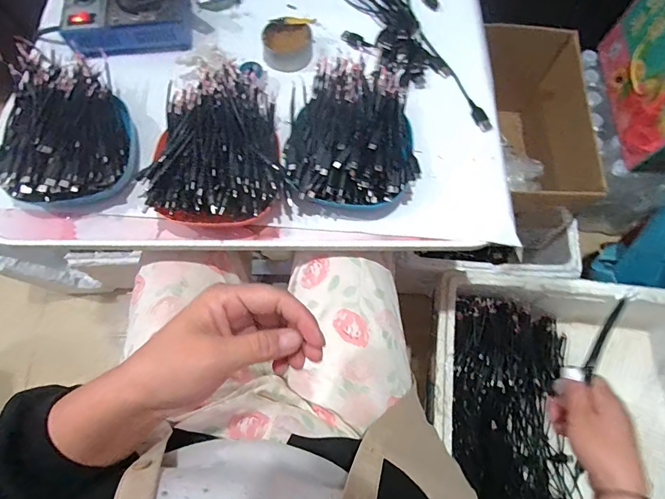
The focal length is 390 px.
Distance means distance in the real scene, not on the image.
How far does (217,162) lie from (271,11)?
0.985ft

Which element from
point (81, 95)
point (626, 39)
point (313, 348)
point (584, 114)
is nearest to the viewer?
point (313, 348)

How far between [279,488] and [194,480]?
0.058m

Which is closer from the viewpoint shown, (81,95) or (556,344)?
(81,95)

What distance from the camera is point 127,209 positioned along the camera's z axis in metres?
0.439

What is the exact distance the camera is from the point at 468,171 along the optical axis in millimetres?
454

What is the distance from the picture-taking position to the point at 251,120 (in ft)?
1.358

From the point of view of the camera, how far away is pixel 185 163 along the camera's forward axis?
0.381m

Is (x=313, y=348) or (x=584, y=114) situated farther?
(x=584, y=114)

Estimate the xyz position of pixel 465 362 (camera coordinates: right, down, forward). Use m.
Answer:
(0.220, 0.187, 0.643)

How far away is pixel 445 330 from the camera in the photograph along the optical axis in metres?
0.629

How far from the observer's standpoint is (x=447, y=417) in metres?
0.584

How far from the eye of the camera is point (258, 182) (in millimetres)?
385

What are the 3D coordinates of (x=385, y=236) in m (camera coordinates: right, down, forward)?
(0.060, -0.015, 0.438)

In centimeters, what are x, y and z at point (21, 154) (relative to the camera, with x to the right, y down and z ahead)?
(-31.4, -9.6, 39.1)

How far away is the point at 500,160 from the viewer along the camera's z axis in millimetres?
457

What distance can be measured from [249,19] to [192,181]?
0.996ft

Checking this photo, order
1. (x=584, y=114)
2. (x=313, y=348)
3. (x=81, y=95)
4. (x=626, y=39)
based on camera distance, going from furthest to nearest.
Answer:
1. (x=626, y=39)
2. (x=584, y=114)
3. (x=81, y=95)
4. (x=313, y=348)

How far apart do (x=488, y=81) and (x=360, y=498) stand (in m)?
0.491

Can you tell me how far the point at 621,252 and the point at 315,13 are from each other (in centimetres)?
67.4

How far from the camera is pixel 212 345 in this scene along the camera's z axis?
0.239 m

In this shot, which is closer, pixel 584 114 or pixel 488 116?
pixel 488 116

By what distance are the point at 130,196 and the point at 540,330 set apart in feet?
2.282
